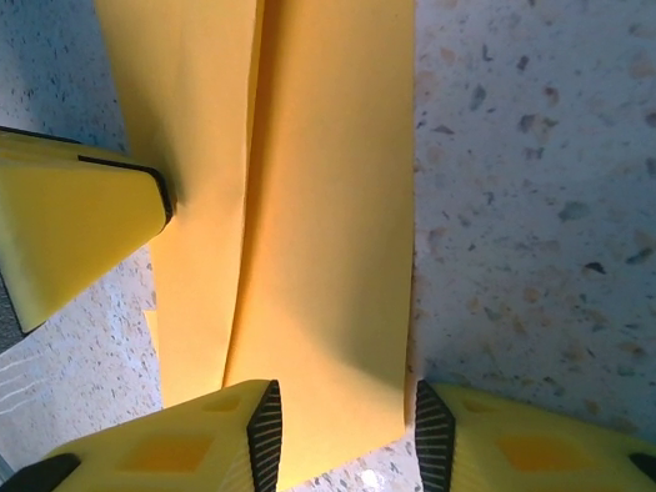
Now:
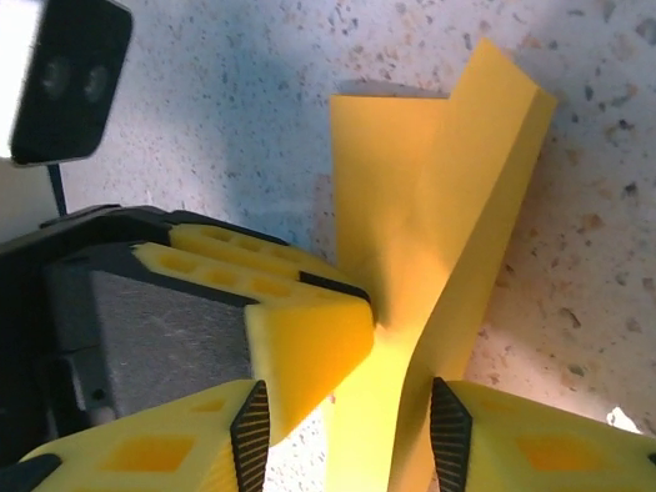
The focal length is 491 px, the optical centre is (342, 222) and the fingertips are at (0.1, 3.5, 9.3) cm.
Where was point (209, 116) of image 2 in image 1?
out of view
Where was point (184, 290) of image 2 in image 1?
out of view
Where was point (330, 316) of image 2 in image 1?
[93, 183]
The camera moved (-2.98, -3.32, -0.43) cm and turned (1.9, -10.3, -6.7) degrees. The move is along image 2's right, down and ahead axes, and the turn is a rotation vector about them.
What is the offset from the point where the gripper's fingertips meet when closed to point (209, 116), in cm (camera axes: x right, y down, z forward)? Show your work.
Same point in image 1: out of view, so can't triangulate
Depth by eye ≈ 21.2 cm
Right of the camera = (x - centre x) × depth / focal length = (209 - 342) × 21.2 / 491 = -5.7 cm
Down from the camera = (y - centre y) × depth / focal length = (116 - 222) × 21.2 / 491 = -4.6 cm
Offset = (right, down, depth) - fingertips = (-5.7, -4.6, 21.2) - (0.1, 3.5, 9.3) = (-5.8, -8.1, 11.9) cm
Would the fingertips close on that exact spot? no
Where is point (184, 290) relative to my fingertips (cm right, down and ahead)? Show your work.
Same point in image 1: out of view, so can't triangulate
Depth by eye ≈ 10.5 cm
Right of the camera = (x - centre x) × depth / focal length = (184 - 342) × 10.5 / 491 = -3.4 cm
Down from the camera = (y - centre y) × depth / focal length = (290 - 222) × 10.5 / 491 = 1.5 cm
Offset = (right, down, depth) - fingertips = (-3.4, 1.5, 10.5) - (0.1, 3.5, 9.3) = (-3.5, -2.0, 1.2) cm
Would the fingertips close on that exact spot? no
